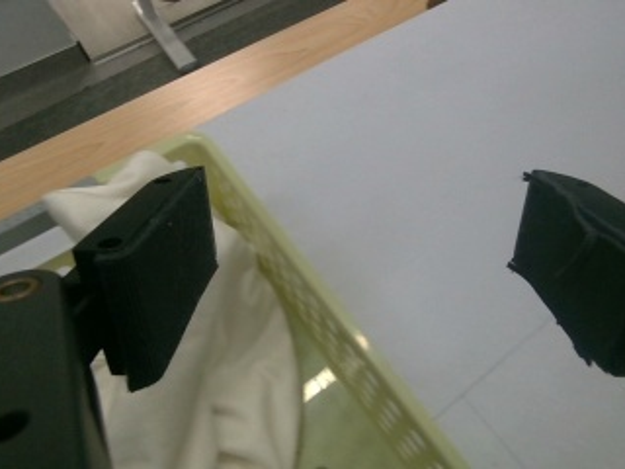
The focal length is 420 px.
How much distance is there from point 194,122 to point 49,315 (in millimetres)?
358

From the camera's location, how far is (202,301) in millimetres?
192

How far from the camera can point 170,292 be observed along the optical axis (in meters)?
0.088

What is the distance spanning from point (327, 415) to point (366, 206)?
0.144 m

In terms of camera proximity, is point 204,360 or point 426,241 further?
point 426,241

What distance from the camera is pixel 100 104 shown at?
4.627ft

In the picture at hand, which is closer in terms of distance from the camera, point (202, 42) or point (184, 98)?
point (184, 98)

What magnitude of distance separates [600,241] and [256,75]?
1.310 ft

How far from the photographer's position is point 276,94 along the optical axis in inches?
14.88

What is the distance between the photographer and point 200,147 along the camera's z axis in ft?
0.814

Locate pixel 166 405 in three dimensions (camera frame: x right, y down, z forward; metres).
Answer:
(-0.060, 0.071, 0.179)

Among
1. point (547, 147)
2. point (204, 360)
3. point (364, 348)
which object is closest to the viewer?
point (364, 348)

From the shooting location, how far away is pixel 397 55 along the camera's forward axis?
1.295ft

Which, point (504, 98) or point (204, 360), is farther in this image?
point (504, 98)

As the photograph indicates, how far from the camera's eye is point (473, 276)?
269mm

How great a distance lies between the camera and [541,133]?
33.1 centimetres

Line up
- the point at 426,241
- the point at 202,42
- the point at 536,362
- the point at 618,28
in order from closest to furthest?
1. the point at 536,362
2. the point at 426,241
3. the point at 618,28
4. the point at 202,42

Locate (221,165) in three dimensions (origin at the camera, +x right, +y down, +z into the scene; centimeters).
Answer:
(-5.0, -3.8, 23.7)

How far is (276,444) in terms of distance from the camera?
0.212m

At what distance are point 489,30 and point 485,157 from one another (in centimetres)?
17.4

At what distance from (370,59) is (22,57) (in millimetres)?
1360

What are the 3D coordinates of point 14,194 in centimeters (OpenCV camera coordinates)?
(-25.4, -3.4, 37.4)

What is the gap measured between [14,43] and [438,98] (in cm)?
142.1
